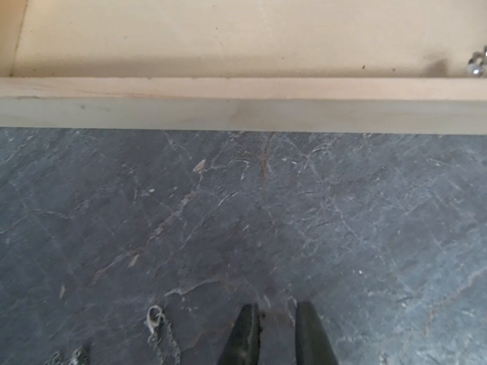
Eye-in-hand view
**Question:** How far is the pendant seen at <481, 62> in front of your fingers, counting only the gripper's forward direction?
**Answer:** ~7.2 cm.

**Question:** left or right of the gripper, the pendant seen at <481, 62>?
**Answer:** Right.

